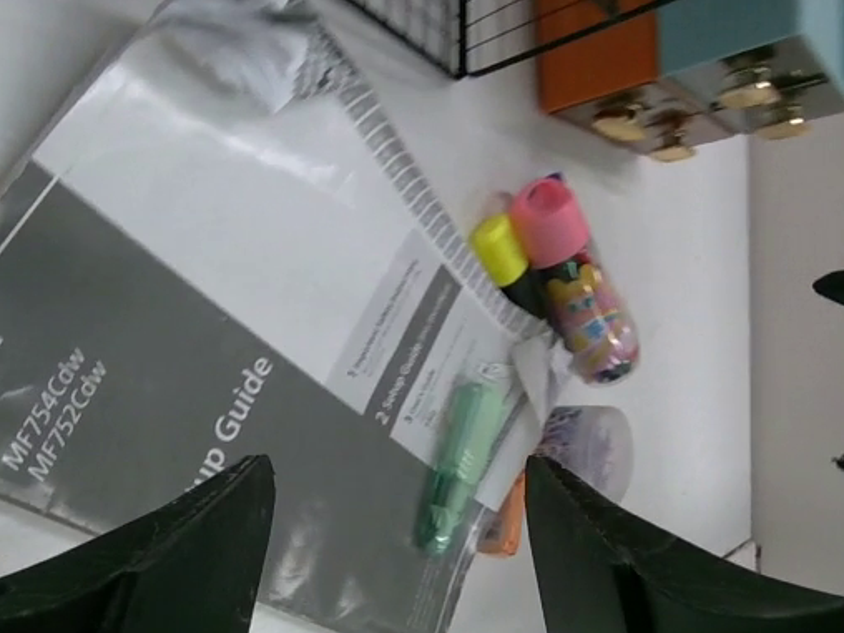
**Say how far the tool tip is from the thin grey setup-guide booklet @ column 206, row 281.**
I estimate 11.7 cm.

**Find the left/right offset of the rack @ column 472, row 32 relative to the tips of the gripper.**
My estimate is 3.6 cm right.

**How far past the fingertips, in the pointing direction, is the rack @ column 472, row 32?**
About 30.0 cm along the axis.

